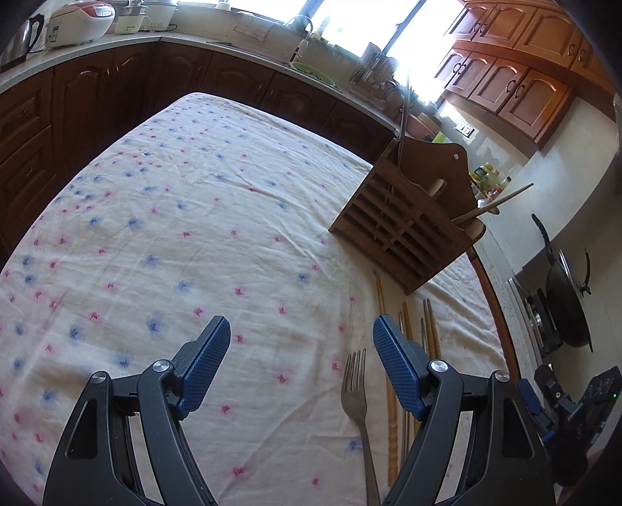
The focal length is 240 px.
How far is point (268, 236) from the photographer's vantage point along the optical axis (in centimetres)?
24.1

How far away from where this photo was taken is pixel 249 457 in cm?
11.2

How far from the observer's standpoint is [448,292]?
350 millimetres

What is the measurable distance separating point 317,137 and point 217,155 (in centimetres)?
27.9

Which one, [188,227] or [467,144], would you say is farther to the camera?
[467,144]

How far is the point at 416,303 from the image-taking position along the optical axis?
11.66 inches

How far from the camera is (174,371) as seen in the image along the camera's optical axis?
6.9 cm

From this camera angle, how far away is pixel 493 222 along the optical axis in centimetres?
76.8

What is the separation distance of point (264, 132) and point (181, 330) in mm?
377

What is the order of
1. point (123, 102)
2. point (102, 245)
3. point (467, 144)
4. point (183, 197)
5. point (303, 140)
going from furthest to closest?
point (467, 144) → point (123, 102) → point (303, 140) → point (183, 197) → point (102, 245)

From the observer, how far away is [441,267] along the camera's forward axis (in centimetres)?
25.4

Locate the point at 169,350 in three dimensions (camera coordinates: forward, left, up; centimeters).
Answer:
(13.4, 8.6, -6.3)

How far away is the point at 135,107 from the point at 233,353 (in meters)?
1.48

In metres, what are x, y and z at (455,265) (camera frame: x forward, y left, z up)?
(0.450, -0.345, -0.022)

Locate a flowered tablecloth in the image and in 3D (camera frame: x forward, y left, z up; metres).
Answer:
[187, 202], at (0.217, 0.112, 0.052)

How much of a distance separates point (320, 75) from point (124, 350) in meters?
1.55

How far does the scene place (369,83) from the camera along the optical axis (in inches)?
47.92
